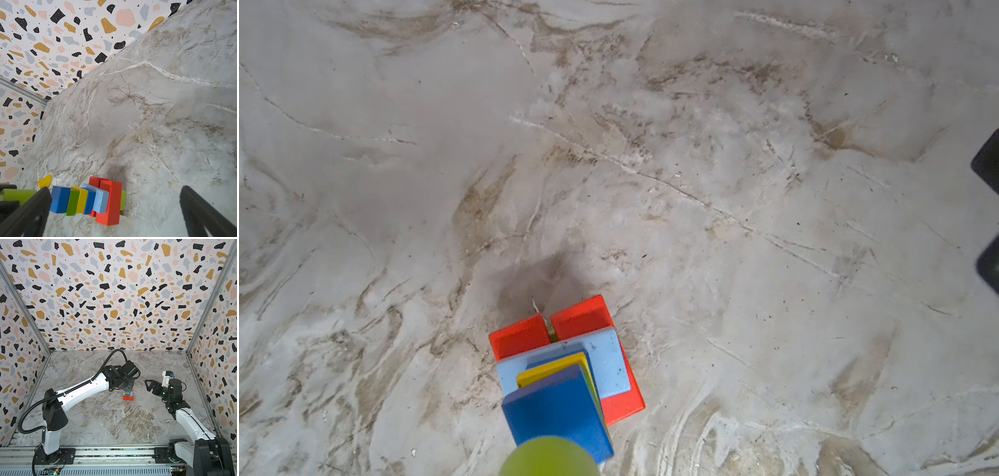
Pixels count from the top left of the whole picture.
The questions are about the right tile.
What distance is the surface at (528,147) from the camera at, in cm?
27.0 cm
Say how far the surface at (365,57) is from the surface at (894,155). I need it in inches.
13.6 in
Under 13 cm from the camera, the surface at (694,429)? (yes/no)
no
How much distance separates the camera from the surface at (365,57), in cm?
26.2 cm
